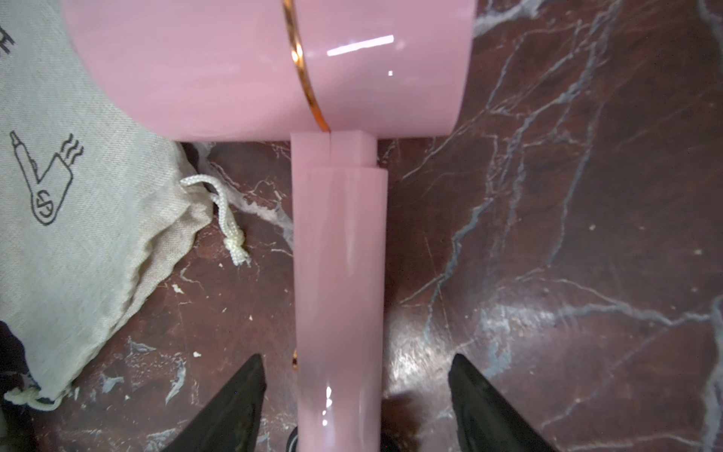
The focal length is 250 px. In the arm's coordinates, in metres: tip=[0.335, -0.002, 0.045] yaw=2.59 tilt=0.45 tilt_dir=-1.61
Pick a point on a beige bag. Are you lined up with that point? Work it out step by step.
Beige bag: pixel (101, 217)
Going straight down, the gripper lands at: (356, 367)
Gap right in the picture: about -0.176 m
Gap up in the picture: about 0.046 m
Picture right, in the arm's axes = (cos(yaw), sin(yaw)) = (cos(2.59), sin(2.59)) = (-0.852, 0.524)
Picture up, in the arm's axes = (-sin(yaw), cos(yaw)) = (-0.524, -0.852)
Move = gap right * picture right + gap up * picture up = -0.176 * (-0.852, 0.524) + 0.046 * (-0.524, -0.852) = (0.126, -0.131) m
Goal = tip + move = (0.335, -0.002) + (0.126, -0.131) = (0.461, -0.133) m
Distance to move = sqrt(0.126^2 + (-0.131)^2) = 0.182 m
Lined up (within 0.02 m)? 0.182 >= 0.02, so no
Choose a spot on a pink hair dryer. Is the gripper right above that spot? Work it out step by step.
Pink hair dryer: pixel (337, 74)
Going straight down, the gripper lands at: (356, 367)
Gap right in the picture: about 0.001 m
Gap up in the picture: about 0.086 m
Picture right, in the arm's axes = (cos(yaw), sin(yaw)) = (cos(2.59), sin(2.59)) = (-0.852, 0.524)
Picture up, in the arm's axes = (-sin(yaw), cos(yaw)) = (-0.524, -0.852)
Move = gap right * picture right + gap up * picture up = 0.001 * (-0.852, 0.524) + 0.086 * (-0.524, -0.852) = (-0.046, -0.073) m
Goal = tip + move = (0.335, -0.002) + (-0.046, -0.073) = (0.289, -0.075) m
Distance to move = sqrt((-0.046)^2 + (-0.073)^2) = 0.086 m
Lined up (within 0.02 m)? 0.086 >= 0.02, so no
